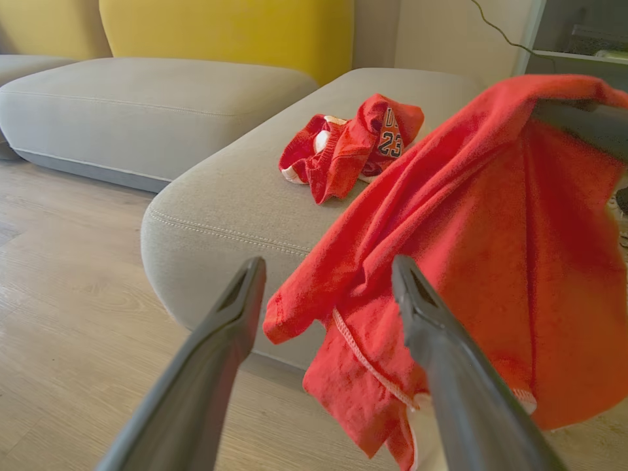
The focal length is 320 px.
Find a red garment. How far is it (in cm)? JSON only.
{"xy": [485, 205], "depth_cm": 15.1}
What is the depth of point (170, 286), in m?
0.502
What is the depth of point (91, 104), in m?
0.929
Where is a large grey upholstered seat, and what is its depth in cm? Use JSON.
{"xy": [229, 214], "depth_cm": 44.5}
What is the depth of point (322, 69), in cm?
117.7
